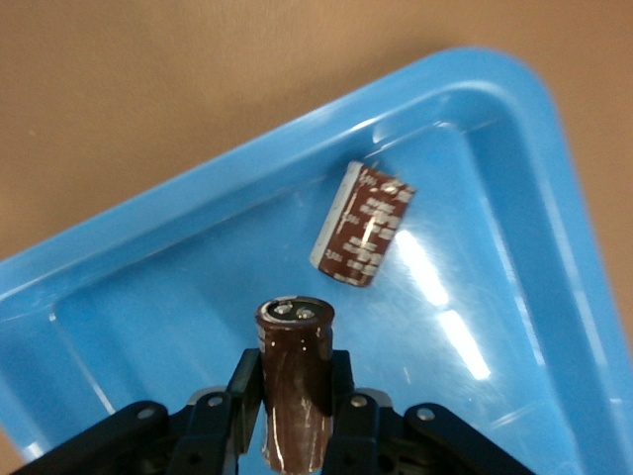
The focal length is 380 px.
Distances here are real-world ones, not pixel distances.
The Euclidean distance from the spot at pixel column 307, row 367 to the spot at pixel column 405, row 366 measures 8.1cm.
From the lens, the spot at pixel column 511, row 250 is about 17.7cm away.
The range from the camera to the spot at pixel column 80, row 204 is 17.5cm.
